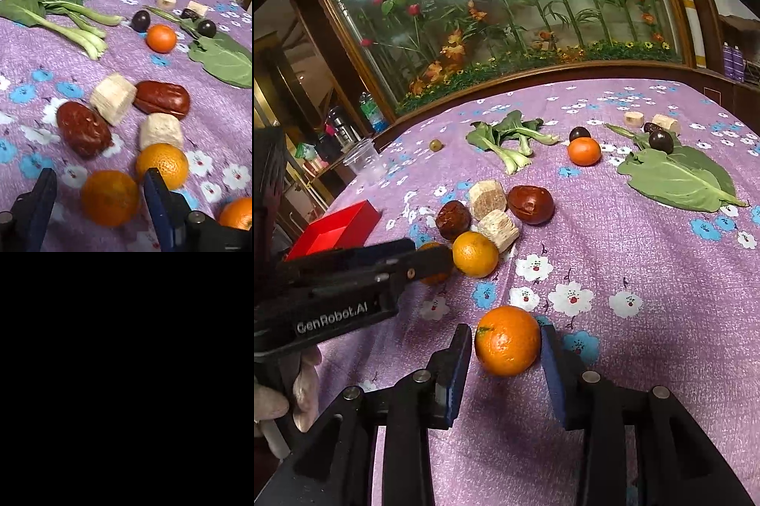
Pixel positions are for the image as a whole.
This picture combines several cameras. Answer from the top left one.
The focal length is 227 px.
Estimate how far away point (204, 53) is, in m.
0.25
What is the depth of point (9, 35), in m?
0.22
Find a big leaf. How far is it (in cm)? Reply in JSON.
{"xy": [226, 58], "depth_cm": 24.1}
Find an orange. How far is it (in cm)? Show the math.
Pixel: (111, 197)
Edge pixels: (80, 198), (139, 198)
Size in pixels = 139 - 80 = 59 px
Physical size ≈ 3.2 cm
Distance from the camera = focal length * physical size / size in pixels = 227 * 3.2 / 59 = 12.3 cm
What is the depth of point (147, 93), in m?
0.17
